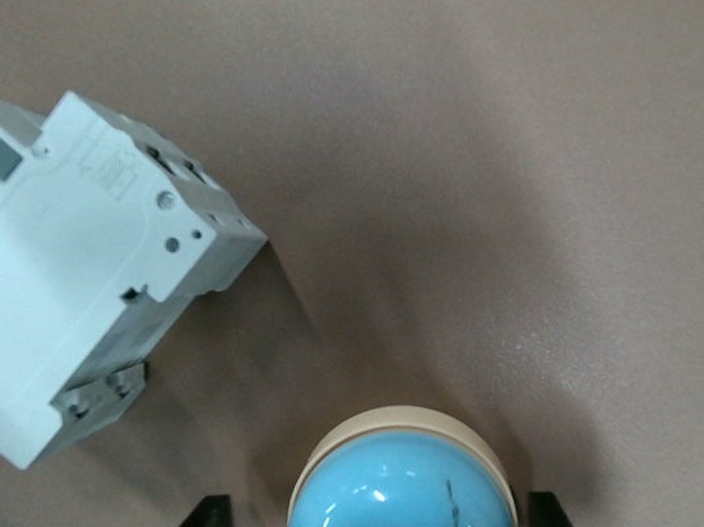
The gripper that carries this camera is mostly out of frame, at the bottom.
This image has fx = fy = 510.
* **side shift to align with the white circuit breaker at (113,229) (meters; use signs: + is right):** -0.05
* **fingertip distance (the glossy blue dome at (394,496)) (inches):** 2
